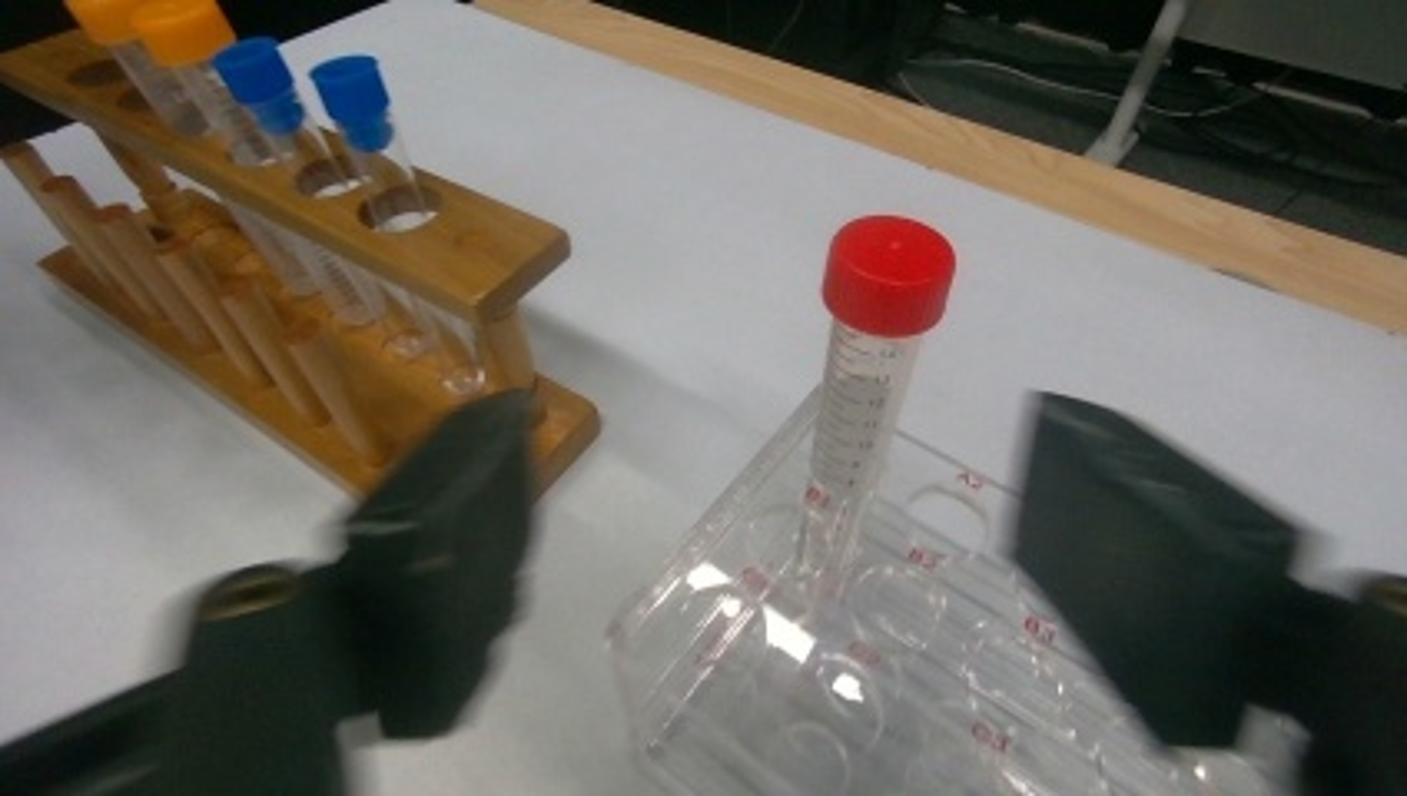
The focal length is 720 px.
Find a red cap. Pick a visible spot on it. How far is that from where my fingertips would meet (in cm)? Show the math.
Where the fingertips would meet: pixel (759, 439), depth ≈ 11.2 cm
Red cap: pixel (890, 263), depth ≈ 11.6 cm
Ahead = object depth − fingertip depth = 11.6 − 11.2 = 0.4 cm
Right of the fingertips ≈ 2.2 cm
Down from the fingertips ≈ -2.8 cm
Distance = √(ahead² + right² + down²) = √(0.4² + 2.2² + (-2.8)²) = 3.6 cm
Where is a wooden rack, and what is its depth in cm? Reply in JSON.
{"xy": [343, 399], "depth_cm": 20.3}
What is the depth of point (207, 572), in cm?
21.9
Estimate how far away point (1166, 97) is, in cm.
163.9
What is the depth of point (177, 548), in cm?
22.4
